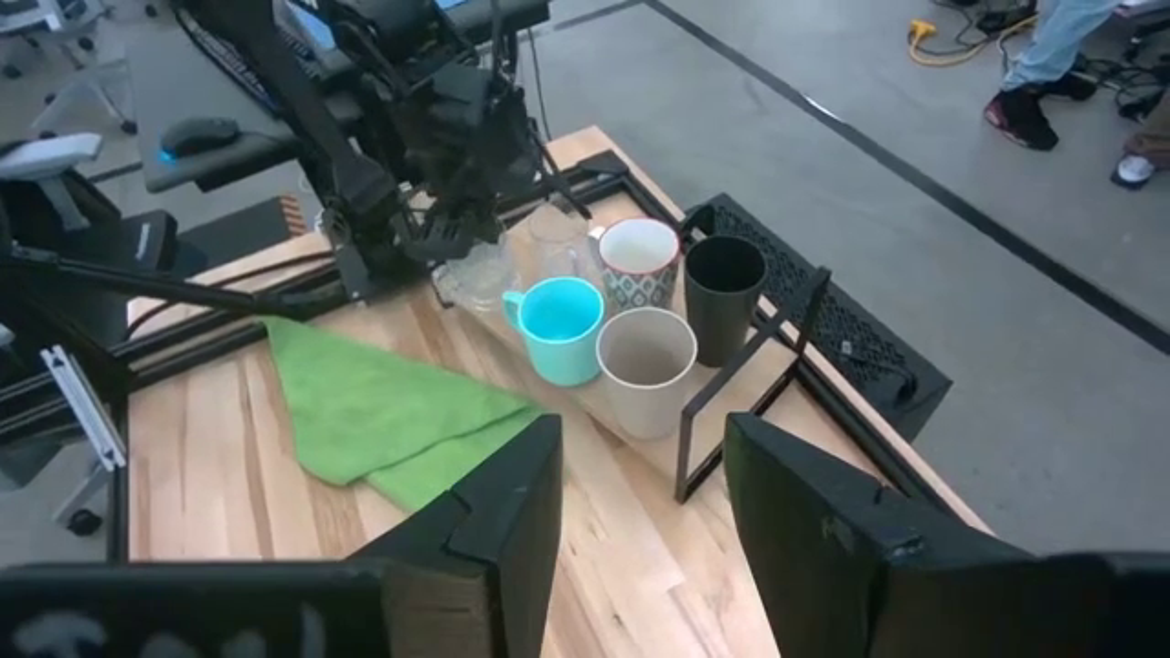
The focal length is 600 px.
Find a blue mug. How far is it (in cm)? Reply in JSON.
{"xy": [554, 313], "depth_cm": 62.5}
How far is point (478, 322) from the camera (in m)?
0.772
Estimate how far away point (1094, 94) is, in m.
2.342
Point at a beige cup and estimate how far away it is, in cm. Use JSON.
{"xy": [648, 348], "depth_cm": 55.8}
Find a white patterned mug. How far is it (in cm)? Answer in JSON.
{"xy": [640, 247], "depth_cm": 62.0}
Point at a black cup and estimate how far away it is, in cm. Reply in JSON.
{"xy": [724, 258], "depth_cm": 58.8}
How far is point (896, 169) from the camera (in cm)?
216.9
